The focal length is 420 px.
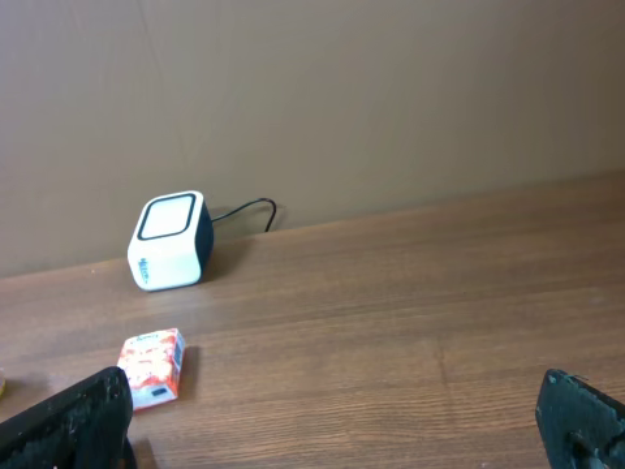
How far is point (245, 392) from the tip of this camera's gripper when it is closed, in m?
0.29

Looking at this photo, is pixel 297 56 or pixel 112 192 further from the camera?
pixel 112 192

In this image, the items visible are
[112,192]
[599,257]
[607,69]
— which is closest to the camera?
[599,257]

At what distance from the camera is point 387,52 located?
548 millimetres

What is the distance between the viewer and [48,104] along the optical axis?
60.1 centimetres

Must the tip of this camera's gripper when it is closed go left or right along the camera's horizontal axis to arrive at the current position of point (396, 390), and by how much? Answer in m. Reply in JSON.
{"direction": "right", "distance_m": 0.061}

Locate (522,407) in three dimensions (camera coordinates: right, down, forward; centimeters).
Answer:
(14.6, 12.0, 28.4)

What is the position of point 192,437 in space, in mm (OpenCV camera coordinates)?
(-92, 155, 328)

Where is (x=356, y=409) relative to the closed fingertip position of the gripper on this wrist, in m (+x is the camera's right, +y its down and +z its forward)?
(0.028, 0.097, 0.221)

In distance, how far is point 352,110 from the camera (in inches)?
22.94

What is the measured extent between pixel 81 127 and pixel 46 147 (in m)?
0.07

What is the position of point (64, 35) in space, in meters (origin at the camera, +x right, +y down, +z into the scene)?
(-0.322, -0.259, 0.561)

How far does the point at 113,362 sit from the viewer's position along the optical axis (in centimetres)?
43.5

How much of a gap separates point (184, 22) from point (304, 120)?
195mm

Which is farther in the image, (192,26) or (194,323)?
(192,26)

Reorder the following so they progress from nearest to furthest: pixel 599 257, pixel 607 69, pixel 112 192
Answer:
1. pixel 599 257
2. pixel 607 69
3. pixel 112 192

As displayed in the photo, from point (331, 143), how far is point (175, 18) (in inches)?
10.12

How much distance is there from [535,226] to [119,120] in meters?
0.57

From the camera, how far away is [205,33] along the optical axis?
0.55m

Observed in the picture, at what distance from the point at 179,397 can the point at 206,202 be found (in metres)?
0.34

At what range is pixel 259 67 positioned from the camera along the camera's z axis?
1.854 ft

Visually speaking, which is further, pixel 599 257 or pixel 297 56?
pixel 297 56

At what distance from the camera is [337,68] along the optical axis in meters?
0.56

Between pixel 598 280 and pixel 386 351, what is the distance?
21.4 cm

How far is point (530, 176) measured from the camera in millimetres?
608

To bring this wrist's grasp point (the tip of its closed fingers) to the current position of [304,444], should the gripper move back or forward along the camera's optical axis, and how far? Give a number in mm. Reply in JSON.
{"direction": "forward", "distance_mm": 204}

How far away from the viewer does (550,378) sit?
0.09 metres
